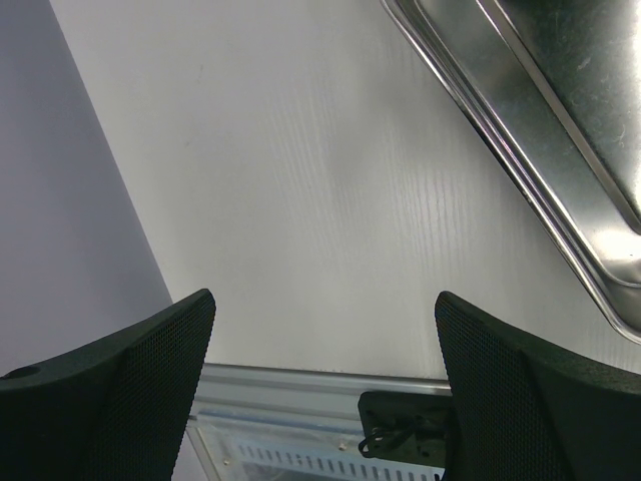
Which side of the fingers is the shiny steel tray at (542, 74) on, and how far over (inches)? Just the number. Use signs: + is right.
+4.2

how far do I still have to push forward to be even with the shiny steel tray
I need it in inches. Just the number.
4.2

